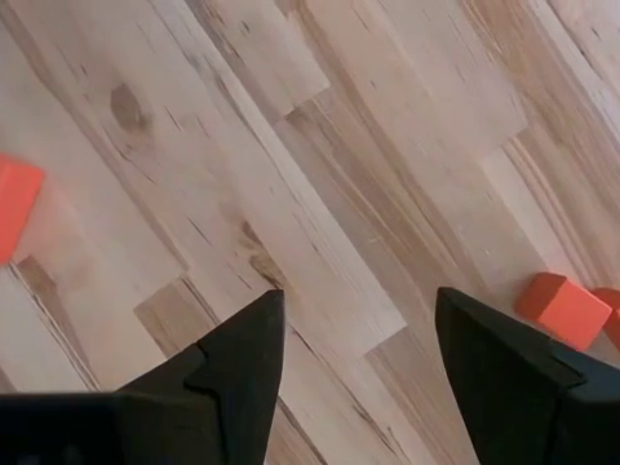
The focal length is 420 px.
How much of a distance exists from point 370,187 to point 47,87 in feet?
0.677

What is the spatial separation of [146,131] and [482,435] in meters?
0.243

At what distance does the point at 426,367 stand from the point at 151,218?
0.190 m

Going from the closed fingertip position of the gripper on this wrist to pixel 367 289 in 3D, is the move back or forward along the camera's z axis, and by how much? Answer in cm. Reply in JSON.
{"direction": "forward", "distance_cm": 14.3}

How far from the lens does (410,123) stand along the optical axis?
24.9 cm

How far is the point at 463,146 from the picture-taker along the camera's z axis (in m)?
0.247

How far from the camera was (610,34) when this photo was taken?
0.792 feet

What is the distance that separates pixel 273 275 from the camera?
0.254 meters

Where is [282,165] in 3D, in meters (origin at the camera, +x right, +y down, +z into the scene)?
(-0.016, -0.040, 0.253)

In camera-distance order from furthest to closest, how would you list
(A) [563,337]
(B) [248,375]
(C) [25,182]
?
(C) [25,182] → (A) [563,337] → (B) [248,375]

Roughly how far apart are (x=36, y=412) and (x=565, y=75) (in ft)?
0.962

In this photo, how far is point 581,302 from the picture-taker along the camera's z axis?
0.706 feet

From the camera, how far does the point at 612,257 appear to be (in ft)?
0.798

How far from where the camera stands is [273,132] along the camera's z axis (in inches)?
9.97

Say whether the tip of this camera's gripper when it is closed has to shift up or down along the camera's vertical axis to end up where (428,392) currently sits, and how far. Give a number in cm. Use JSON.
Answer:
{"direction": "down", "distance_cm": 7.8}

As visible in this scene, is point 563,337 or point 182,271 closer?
point 563,337

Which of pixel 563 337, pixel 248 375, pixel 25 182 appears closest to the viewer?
pixel 248 375

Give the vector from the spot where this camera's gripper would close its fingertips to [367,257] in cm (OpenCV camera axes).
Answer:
(2.0, -0.4, 14.3)

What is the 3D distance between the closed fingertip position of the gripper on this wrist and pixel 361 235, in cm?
14.5

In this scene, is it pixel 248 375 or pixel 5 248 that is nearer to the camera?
pixel 248 375

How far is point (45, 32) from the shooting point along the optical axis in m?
0.260

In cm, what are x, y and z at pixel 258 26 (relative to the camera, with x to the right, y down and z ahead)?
(-3.0, -12.4, 25.3)

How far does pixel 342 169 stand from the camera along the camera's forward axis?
25.1 centimetres

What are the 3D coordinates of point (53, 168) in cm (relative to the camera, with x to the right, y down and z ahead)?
(-15.6, -3.9, 26.0)

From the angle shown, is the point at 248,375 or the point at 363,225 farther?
the point at 363,225

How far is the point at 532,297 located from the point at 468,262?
4.0cm

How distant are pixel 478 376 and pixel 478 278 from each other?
180 mm
